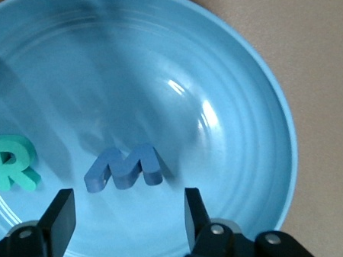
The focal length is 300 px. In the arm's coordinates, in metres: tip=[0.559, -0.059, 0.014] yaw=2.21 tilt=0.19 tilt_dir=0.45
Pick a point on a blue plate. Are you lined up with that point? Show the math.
Blue plate: pixel (262, 84)
Spot straight below the gripper: (130, 192)
Gap right in the picture ≈ 0.066 m
Gap up in the picture ≈ 0.067 m
Picture right, in the arm's axes = (cos(yaw), sin(yaw)) = (cos(2.21), sin(2.21)) = (-0.597, 0.803)
Picture up, in the arm's axes = (-sin(yaw), cos(yaw)) = (-0.803, -0.597)
Move = gap right × picture right + gap up × picture up = 0.066 × (-0.597, 0.803) + 0.067 × (-0.803, -0.597) = (-0.093, 0.013) m
Goal = tip + move = (0.559, -0.059) + (-0.093, 0.013) = (0.466, -0.046) m
Distance to move = √((-0.093)² + 0.013²) = 0.094 m
Lined up (within 0.02 m)? 0.094 ≥ 0.02, so no
